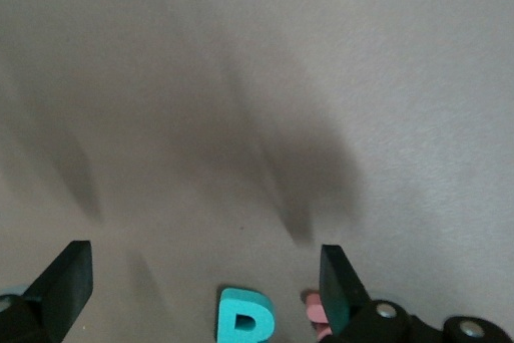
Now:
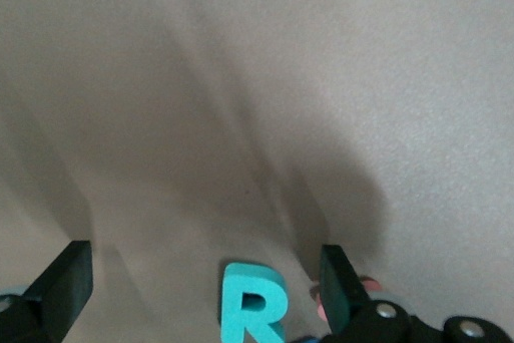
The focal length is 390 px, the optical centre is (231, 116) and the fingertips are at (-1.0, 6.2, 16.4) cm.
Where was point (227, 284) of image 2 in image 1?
[223, 306]
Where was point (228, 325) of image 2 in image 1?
[223, 342]
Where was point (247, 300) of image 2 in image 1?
[239, 320]
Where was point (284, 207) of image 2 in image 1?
[274, 226]
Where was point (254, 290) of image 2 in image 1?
[246, 312]
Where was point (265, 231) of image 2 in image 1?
[256, 261]
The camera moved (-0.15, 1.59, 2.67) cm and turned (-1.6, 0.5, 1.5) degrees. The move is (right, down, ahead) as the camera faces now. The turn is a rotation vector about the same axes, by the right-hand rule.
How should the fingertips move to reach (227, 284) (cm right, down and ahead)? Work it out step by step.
Match in image 1: (223, 306)
Lens distortion: small
Without the rotation = (223, 306) rotated by (1.6, -0.5, -1.5) degrees = (224, 293)
Parallax in y = 293 − 284 = 9 px, too small to triangulate
Depth ≈ 15.0 cm
Right of the camera = (x − centre x) × depth ÷ focal length = (227 − 231) × 15.0 ÷ 390 = -0.2 cm
Down from the camera = (y − centre y) × depth ÷ focal length = (284 − 116) × 15.0 ÷ 390 = 6.5 cm
Offset = (right, down, depth) − fingertips = (-0.2, 6.5, 15.0) − (-1.0, 6.2, 16.4) = (0.8, 0.3, -1.4) cm
Is that point where the fingertips would close? yes
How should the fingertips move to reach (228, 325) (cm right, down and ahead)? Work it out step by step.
Match in image 1: (223, 342)
Lens distortion: small
Without the rotation = (223, 342) rotated by (1.6, -0.5, -1.5) degrees = (225, 328)
Parallax in x = 225 − 228 = -3 px, too small to triangulate
Depth ≈ 15.4 cm
Right of the camera = (x − centre x) × depth ÷ focal length = (228 − 231) × 15.4 ÷ 390 = -0.1 cm
Down from the camera = (y − centre y) × depth ÷ focal length = (325 − 116) × 15.4 ÷ 390 = 8.3 cm
Offset = (right, down, depth) − fingertips = (-0.1, 8.3, 15.4) − (-1.0, 6.2, 16.4) = (0.9, 2.1, -1.0) cm
Is that point where the fingertips would close? no
